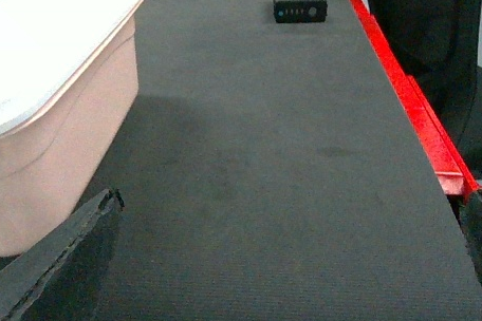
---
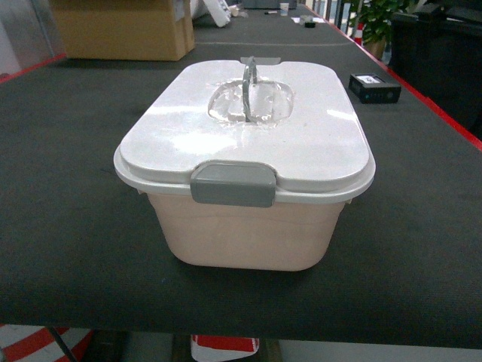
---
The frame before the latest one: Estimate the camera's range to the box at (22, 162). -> 11.3 inches
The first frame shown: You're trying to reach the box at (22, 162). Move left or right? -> left
